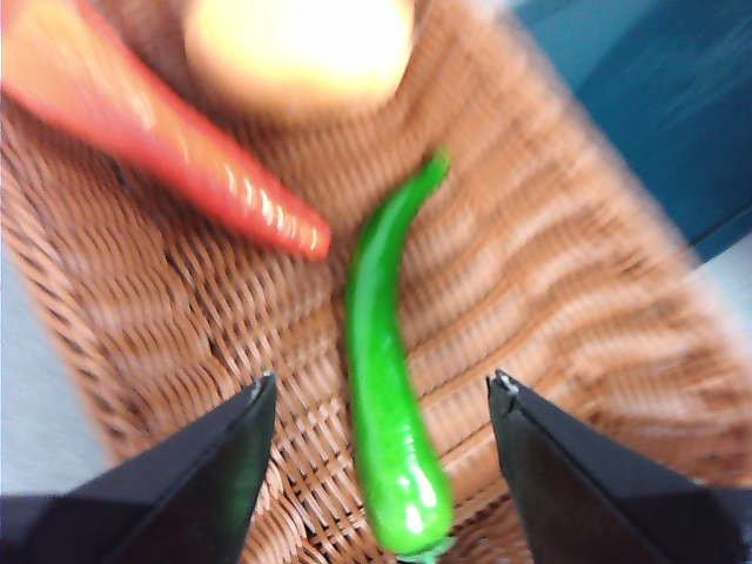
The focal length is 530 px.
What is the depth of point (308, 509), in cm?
21.4
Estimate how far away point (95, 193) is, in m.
0.217
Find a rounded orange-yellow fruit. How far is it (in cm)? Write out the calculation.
Location: (300, 48)
Endpoints: (189, 61), (408, 61)
Apparent size = 408 − 189 = 219 px
Physical size ≈ 9.0 cm
Depth = focal length × physical size / apparent size = 530 × 9.0 / 219 = 21.8 cm
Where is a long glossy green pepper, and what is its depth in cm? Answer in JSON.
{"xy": [388, 389], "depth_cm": 20.1}
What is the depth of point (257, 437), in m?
0.114
